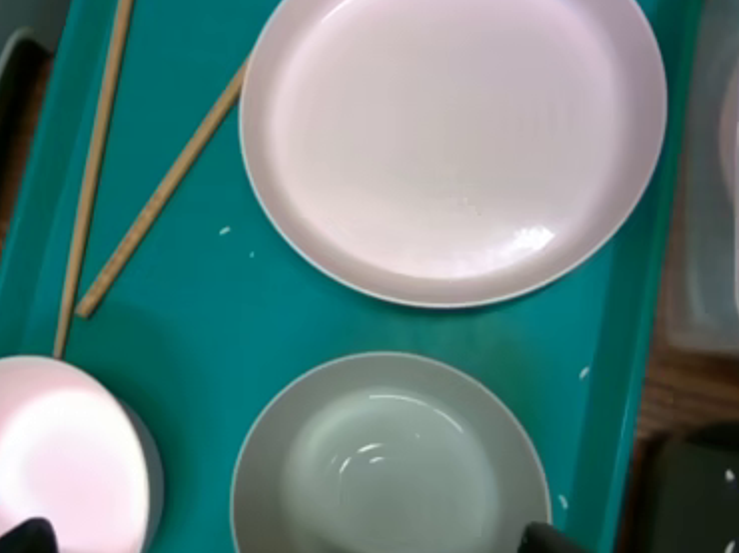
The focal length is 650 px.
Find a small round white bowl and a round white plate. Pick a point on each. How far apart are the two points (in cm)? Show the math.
Small round white bowl: pixel (30, 448), depth ≈ 31.1 cm
Round white plate: pixel (456, 92), depth ≈ 30.3 cm
Difference across the image ≈ 26.3 cm
Depth difference = 31.1 - 30.3 = 0.8 cm
Straight-line distance = √(difference across the image² + depth difference²) = √(26.3² + 0.8²) = 26.3 cm
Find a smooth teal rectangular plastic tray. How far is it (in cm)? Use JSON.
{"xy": [220, 318], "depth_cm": 31.6}
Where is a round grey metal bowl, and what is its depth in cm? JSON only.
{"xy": [390, 482], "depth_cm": 28.6}
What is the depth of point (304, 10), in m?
0.310
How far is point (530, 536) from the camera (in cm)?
9.0
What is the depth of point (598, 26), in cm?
28.2
